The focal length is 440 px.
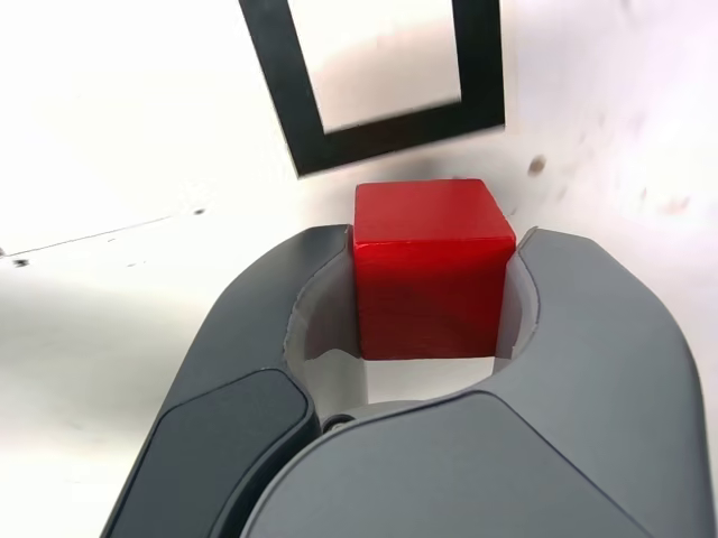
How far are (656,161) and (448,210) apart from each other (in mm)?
152

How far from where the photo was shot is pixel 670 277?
0.248m

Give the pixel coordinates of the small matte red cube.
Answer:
(432, 279)

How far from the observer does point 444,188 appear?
0.133 metres

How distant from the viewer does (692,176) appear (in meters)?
0.212

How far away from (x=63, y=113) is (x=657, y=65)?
0.831 feet

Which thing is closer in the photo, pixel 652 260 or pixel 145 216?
pixel 145 216

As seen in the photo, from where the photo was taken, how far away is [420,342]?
11.9cm

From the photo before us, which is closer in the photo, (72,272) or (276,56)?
(276,56)

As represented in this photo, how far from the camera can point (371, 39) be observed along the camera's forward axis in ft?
0.569

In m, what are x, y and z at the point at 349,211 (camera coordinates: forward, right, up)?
(0.217, -0.003, 0.029)

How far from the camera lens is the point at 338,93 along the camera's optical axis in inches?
7.28

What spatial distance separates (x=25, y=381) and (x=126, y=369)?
0.068 m

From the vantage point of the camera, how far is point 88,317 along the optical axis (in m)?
0.250

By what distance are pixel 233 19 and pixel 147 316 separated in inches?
6.54

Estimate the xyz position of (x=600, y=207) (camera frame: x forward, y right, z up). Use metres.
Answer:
(0.221, 0.124, 0.031)

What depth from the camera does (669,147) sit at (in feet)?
0.668
